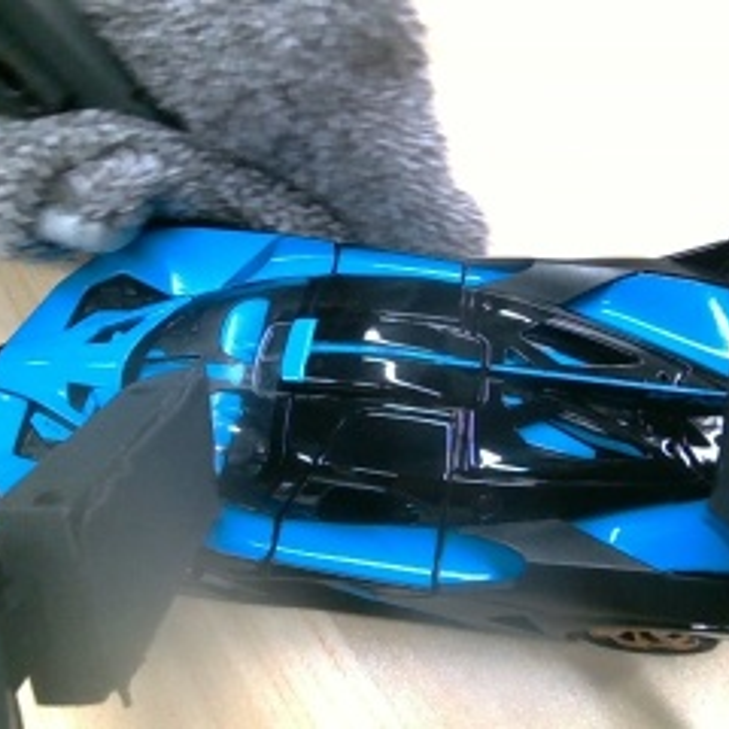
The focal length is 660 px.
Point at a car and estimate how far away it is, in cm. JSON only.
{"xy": [466, 405], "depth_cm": 9.6}
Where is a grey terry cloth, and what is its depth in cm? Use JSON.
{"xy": [305, 156], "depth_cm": 11.8}
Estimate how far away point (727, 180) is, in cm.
17.3
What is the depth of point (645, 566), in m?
0.093
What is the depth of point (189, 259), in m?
0.125
